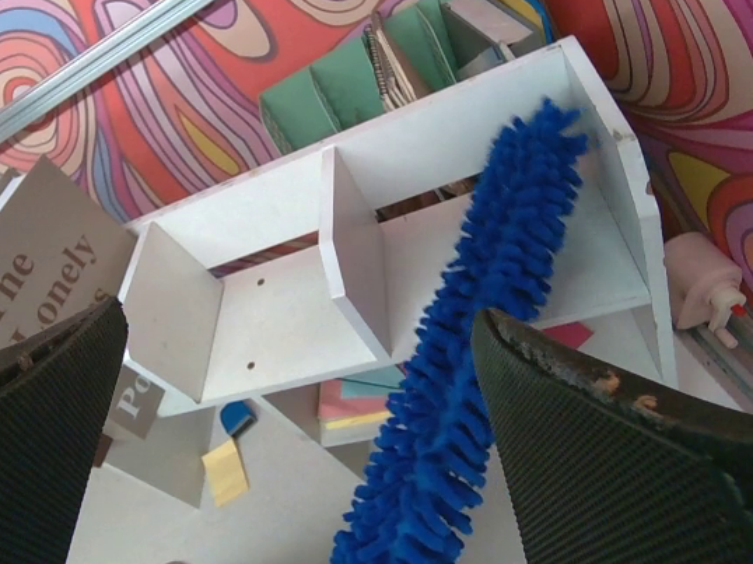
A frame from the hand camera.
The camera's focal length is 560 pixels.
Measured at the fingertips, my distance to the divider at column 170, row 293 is 38.3 cm.
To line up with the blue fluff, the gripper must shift right.
